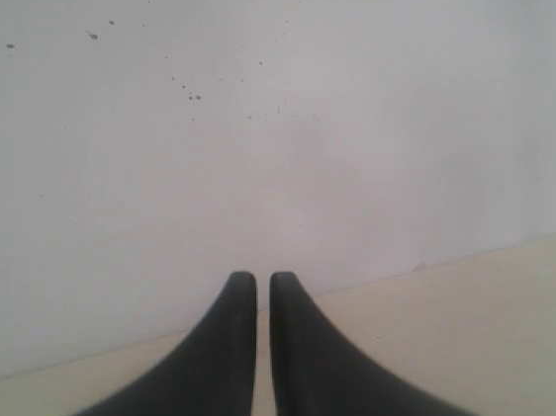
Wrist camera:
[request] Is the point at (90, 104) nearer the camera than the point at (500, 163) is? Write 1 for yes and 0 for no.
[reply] 1
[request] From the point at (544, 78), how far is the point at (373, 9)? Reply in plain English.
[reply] ~10.7 inches
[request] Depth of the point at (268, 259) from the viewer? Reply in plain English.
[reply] The point at (268, 259) sits about 27.1 inches away.
